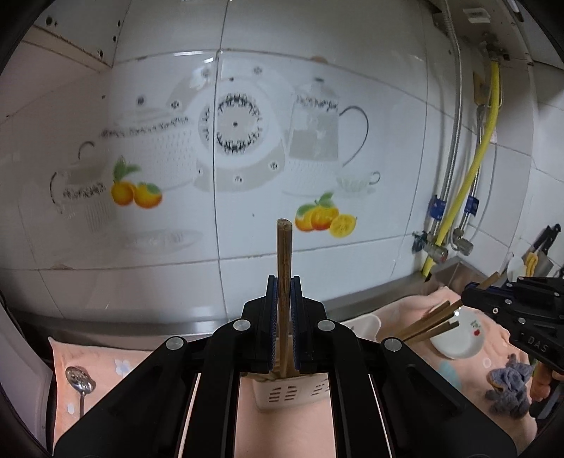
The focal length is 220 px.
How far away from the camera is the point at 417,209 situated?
0.35 meters

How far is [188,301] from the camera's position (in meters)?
0.28

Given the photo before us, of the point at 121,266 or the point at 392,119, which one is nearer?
the point at 121,266

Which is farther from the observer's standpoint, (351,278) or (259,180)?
(351,278)

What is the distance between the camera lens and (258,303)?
0.10 m

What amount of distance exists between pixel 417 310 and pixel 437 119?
422 mm

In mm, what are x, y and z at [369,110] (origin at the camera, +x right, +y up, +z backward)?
(113, 157, -243)

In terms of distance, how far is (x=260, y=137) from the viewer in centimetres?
22.0

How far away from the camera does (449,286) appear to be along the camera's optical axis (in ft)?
1.68

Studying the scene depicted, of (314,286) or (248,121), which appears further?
(314,286)

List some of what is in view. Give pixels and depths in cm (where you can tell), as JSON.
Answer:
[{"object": "wooden chopstick", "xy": [284, 254], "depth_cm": 11.1}, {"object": "white utensil holder", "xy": [293, 393], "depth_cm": 22.7}, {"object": "grey cloth", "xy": [508, 391]}]

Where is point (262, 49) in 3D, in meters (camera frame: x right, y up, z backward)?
(-0.024, 0.193, -0.175)

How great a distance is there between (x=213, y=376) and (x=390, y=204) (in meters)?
0.34

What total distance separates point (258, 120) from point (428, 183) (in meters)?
0.32

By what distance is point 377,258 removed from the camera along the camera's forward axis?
365 mm

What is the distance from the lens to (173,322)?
281 millimetres

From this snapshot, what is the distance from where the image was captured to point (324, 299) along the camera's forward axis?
361mm

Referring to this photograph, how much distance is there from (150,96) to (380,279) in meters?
0.47
